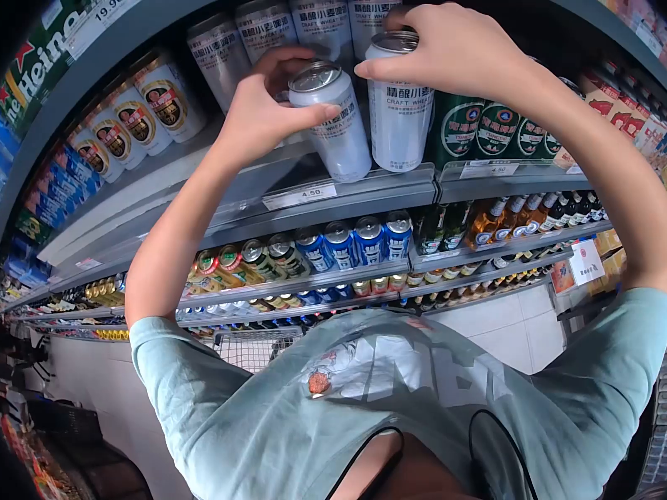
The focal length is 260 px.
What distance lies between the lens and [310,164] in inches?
15.95

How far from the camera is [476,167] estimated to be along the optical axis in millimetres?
308

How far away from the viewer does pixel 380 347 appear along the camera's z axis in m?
0.31

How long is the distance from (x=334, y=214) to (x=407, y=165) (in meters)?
0.13

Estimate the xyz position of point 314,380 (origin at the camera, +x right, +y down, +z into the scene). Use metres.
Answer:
(-0.023, 0.142, 0.254)

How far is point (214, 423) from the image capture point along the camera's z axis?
18.4cm

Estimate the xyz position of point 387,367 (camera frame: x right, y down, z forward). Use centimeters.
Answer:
(6.1, 13.5, 26.9)

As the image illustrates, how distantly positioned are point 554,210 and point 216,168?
2.573 ft

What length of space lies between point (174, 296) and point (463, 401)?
336 mm

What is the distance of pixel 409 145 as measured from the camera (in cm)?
26.5

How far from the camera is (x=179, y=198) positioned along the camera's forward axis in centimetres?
21.6

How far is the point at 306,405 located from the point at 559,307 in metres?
1.78

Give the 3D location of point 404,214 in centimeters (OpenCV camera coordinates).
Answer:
(15.0, -7.6, 52.8)

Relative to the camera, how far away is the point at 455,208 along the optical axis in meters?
0.48

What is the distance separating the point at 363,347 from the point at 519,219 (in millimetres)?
546

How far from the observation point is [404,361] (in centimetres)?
26.9

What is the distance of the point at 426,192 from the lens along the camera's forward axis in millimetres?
348

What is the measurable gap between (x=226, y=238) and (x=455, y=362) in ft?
1.19
